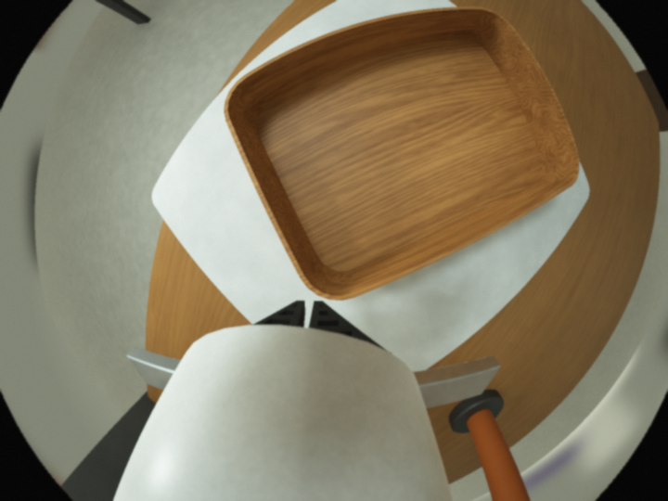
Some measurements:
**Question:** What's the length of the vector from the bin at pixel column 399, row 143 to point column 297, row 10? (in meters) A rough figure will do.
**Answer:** 0.21 meters

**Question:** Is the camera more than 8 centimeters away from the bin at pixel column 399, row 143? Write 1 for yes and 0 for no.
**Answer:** 1

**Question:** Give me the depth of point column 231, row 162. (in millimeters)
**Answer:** 194 millimeters

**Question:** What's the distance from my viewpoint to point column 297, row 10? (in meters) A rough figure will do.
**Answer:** 0.15 meters

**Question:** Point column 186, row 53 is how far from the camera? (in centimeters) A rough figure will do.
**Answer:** 66 centimeters

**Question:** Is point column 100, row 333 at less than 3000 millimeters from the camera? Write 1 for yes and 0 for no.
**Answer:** 1

